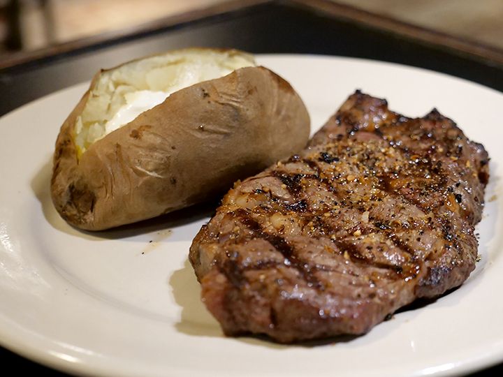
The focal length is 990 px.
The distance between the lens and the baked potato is 19.6 inches.
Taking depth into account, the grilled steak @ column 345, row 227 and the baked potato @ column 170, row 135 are 4.0 inches apart.
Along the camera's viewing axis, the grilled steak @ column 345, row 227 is 18.2 inches out.
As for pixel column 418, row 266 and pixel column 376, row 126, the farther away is pixel column 376, row 126.
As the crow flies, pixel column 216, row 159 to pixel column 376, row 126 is 3.7 inches.
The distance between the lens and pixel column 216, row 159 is 20.3 inches.
